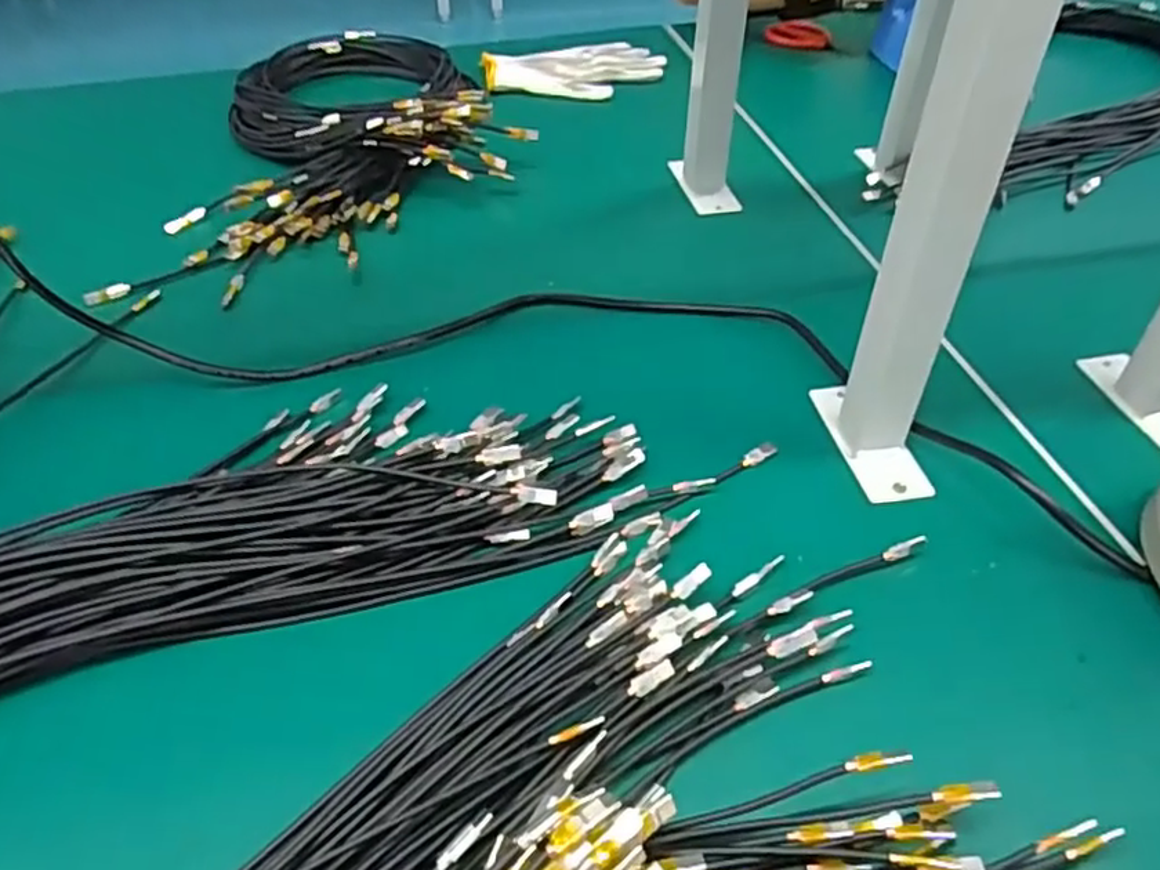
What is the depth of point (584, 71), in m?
0.922
